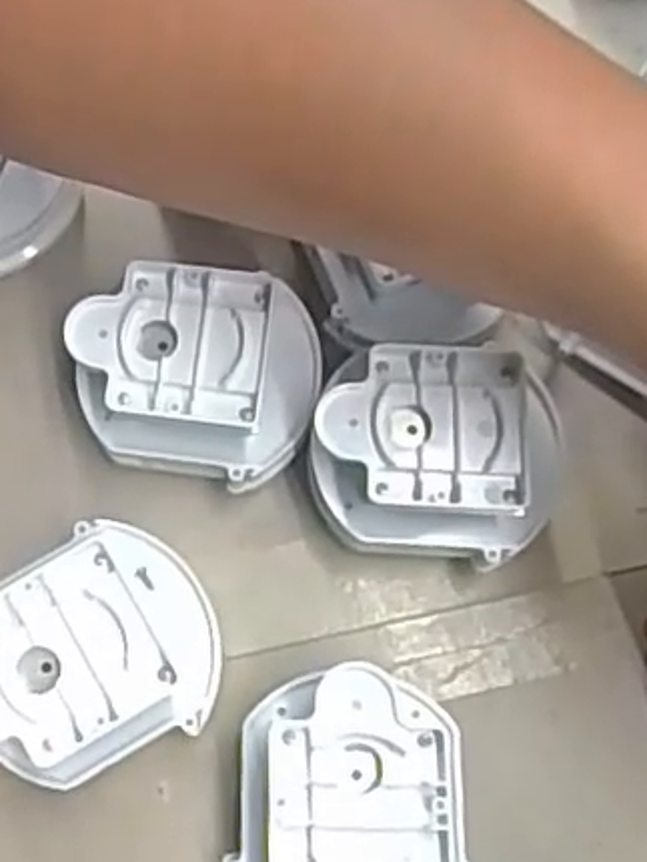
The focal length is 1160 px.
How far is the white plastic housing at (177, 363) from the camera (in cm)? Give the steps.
Opposite edges: (66, 352), (322, 352)
Physical size ≈ 7.6 cm
Apparent size = 322 - 66 = 256 px
Depth = focal length × physical size / apparent size = 1160 × 7.6 / 256 = 34.4 cm
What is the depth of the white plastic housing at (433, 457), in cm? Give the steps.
Opposite edges: (307, 457), (560, 457)
Physical size ≈ 7.3 cm
Apparent size = 560 - 307 = 253 px
Depth = focal length × physical size / apparent size = 1160 × 7.3 / 253 = 33.5 cm
